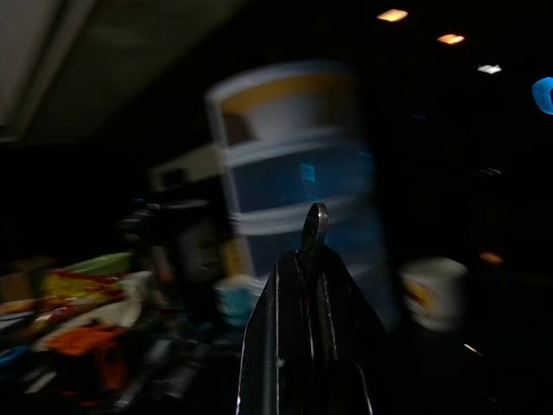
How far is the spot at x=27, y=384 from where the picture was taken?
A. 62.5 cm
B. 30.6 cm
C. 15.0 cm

A. 62.5 cm

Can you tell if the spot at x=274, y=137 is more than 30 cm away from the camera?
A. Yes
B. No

A. Yes

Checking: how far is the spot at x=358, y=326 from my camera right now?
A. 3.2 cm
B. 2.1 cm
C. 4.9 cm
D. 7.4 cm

D. 7.4 cm

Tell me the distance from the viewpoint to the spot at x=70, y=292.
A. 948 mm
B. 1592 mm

A. 948 mm

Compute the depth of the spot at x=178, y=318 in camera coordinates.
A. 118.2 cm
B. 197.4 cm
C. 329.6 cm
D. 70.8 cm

D. 70.8 cm

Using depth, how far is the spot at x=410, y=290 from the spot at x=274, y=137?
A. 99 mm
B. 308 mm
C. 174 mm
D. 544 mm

B. 308 mm

